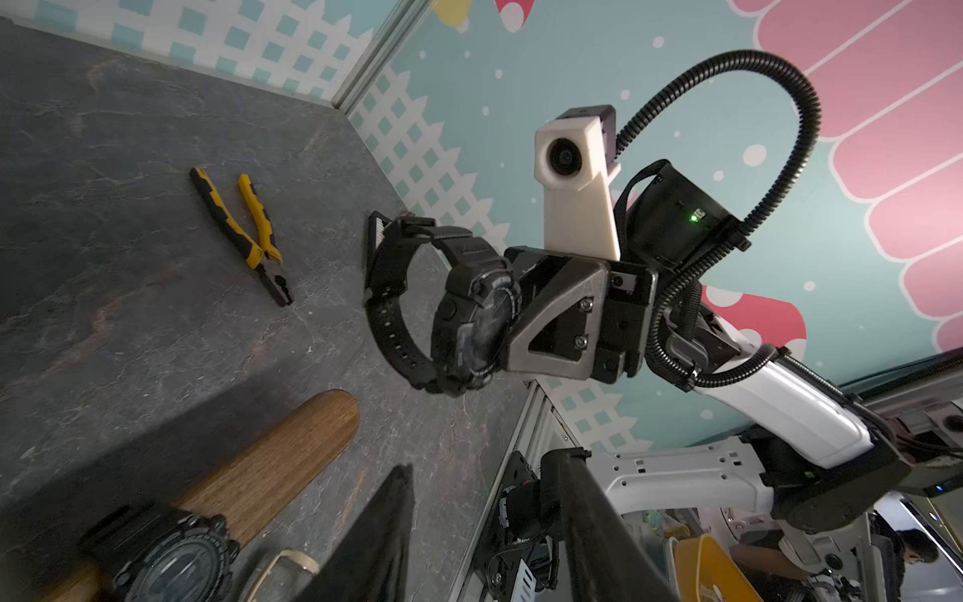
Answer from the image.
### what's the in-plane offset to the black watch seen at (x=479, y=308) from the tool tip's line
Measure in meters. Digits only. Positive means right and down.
-0.002, -0.020

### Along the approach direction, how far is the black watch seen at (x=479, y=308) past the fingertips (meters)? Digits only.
0.058

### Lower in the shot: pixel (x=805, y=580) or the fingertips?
pixel (x=805, y=580)

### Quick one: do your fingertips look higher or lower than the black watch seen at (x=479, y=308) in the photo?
lower

